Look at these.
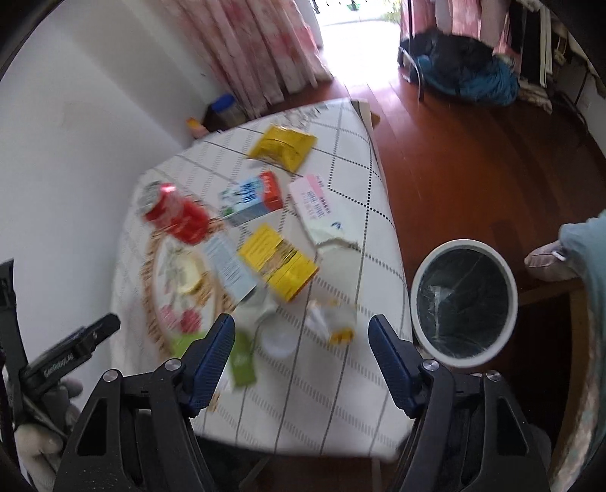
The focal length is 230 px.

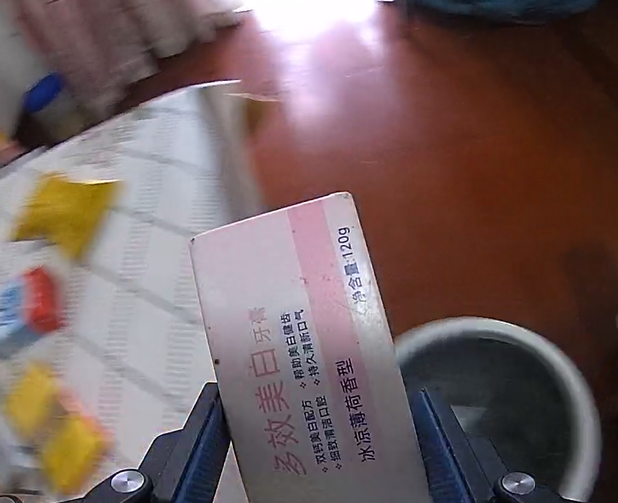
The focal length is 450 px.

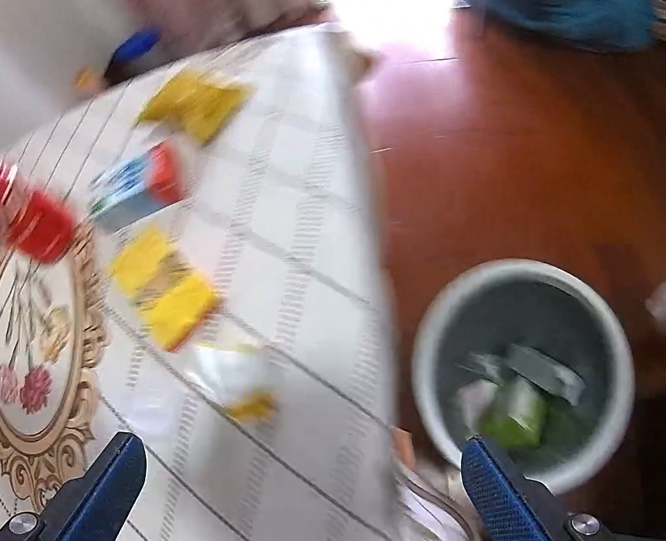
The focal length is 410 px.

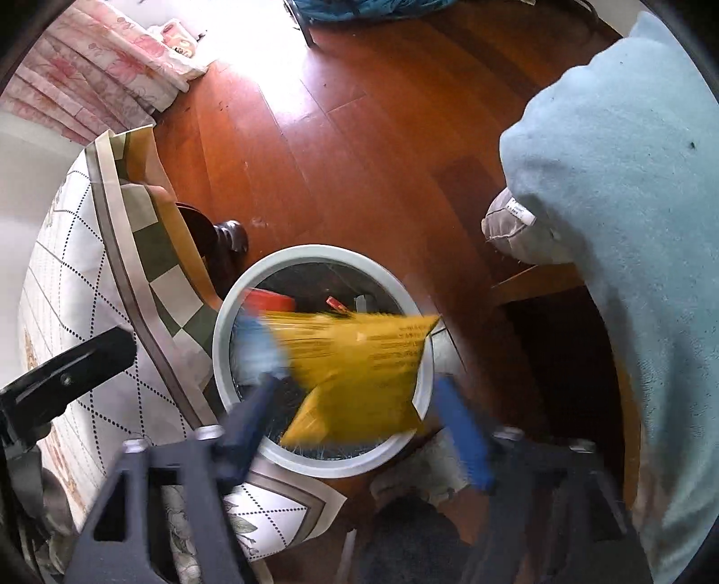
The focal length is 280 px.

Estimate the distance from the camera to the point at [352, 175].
About 541 mm from the camera.

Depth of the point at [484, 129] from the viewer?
Somewhere near 481 mm.

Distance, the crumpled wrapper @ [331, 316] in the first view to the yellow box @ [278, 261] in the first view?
They're about 90 mm apart.

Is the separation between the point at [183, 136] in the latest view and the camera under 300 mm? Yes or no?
No.

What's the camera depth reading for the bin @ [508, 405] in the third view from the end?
That's 492 mm.

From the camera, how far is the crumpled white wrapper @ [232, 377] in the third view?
Looks like 254 mm.

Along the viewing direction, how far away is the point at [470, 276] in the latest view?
About 483 mm from the camera.

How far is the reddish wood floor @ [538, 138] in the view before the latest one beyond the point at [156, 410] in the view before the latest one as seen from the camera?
550 mm, approximately.

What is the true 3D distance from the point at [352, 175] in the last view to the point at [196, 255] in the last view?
Around 352 mm, point to point.

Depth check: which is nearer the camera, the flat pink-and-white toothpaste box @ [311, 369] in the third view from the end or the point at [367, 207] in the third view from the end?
Going with the flat pink-and-white toothpaste box @ [311, 369] in the third view from the end.

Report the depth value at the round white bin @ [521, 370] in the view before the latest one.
I'd estimate 518 mm.

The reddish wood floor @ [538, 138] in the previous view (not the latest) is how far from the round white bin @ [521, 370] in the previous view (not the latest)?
That's roughly 556 mm.

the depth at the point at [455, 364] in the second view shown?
Approximately 468 mm.

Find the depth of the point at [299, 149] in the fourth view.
I'd say 574 mm.

